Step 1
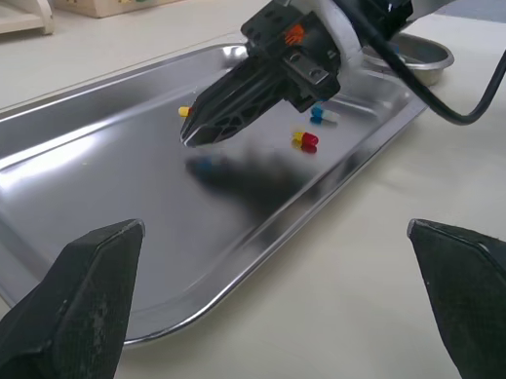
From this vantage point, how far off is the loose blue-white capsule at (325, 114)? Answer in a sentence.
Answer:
The distance from the camera to the loose blue-white capsule at (325, 114) is 30.0 centimeters.
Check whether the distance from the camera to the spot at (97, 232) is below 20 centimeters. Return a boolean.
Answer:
true
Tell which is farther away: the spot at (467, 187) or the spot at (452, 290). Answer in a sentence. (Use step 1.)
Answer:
Depth comparison of the spot at (467, 187) and the spot at (452, 290): the farther is the spot at (467, 187).
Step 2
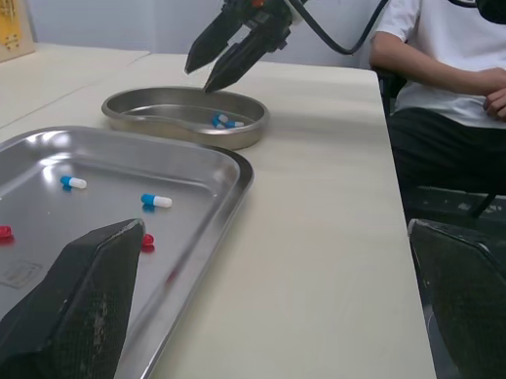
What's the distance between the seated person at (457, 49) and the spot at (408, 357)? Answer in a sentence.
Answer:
The seated person at (457, 49) and the spot at (408, 357) are 117.9 centimeters apart.
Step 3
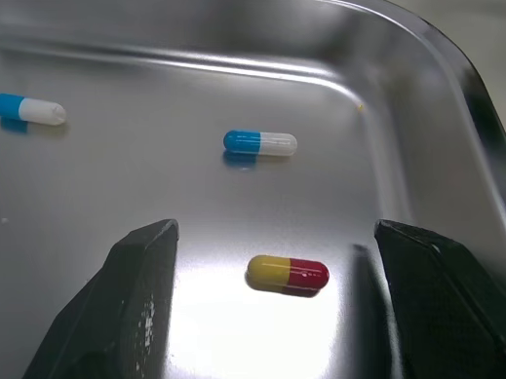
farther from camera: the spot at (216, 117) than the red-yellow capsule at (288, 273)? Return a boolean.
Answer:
true
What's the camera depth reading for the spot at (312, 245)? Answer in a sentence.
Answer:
The spot at (312, 245) is at a depth of 10.9 centimeters.
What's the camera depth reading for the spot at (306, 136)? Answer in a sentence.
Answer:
The range from the camera to the spot at (306, 136) is 13.3 centimeters.
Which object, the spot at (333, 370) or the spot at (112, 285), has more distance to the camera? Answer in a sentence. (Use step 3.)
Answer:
Of the spot at (333, 370) and the spot at (112, 285), the one sitting further away is the spot at (333, 370).
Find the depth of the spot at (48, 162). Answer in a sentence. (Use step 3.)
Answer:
The camera is separated from the spot at (48, 162) by 11.6 centimeters.
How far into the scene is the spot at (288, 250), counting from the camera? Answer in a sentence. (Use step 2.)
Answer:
The spot at (288, 250) appears at a camera distance of 24.5 centimeters.
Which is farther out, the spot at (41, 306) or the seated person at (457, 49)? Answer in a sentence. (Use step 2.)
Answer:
Of the spot at (41, 306) and the seated person at (457, 49), the more remote from the camera is the seated person at (457, 49).
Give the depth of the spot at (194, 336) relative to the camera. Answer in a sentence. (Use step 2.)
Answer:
Along the camera's viewing axis, the spot at (194, 336) is 18.5 centimeters out.
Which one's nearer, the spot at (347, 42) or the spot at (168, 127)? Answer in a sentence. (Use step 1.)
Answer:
Between the spot at (347, 42) and the spot at (168, 127), the lens is nearest to the spot at (347, 42).
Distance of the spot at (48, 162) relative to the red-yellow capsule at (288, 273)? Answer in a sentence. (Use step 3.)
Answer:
A string stretched from the red-yellow capsule at (288, 273) to the spot at (48, 162) would measure 8.0 centimeters.
